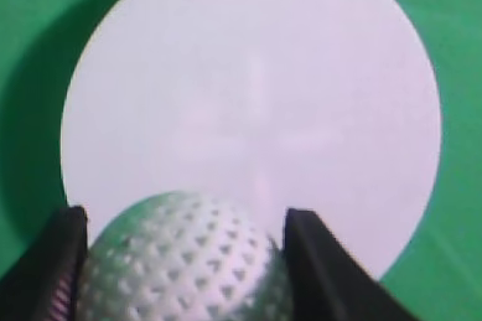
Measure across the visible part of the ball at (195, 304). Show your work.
Physical size ≈ 3.4 cm
Edge pixels: (79, 304), (290, 304)
Apparent size = 290 - 79 = 211 px
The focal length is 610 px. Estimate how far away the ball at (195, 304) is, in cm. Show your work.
Depth = focal length × physical size / apparent size = 610 × 3.4 / 211 = 9.8 cm
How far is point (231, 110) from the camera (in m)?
0.19
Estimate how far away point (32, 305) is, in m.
0.08
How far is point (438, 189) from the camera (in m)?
0.20
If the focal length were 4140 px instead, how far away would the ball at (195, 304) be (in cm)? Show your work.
Depth = focal length × physical size / apparent size = 4140 × 3.4 / 211 = 66.7 cm
